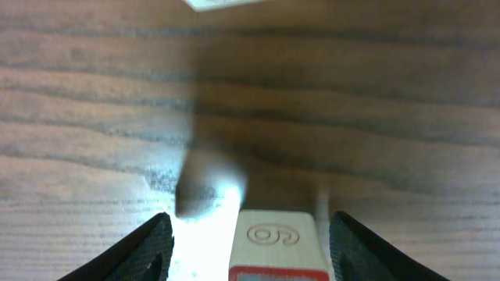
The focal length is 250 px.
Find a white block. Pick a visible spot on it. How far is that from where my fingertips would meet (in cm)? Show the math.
Where the fingertips would meet: pixel (247, 232), depth ~ 9.5 cm
White block: pixel (276, 253), depth ~ 7.8 cm
Ahead = object depth - fingertip depth = 7.8 - 9.5 = -1.7 cm
Right of the fingertips ~ 0.9 cm
Down from the fingertips ~ 0.0 cm
Total distance = sqrt(ahead**2 + right**2 + down**2) = sqrt((-1.7)**2 + 0.9**2 + 0.0**2) = 1.9 cm
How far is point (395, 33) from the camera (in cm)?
8.2
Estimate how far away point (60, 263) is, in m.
0.12
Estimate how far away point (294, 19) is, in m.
0.08
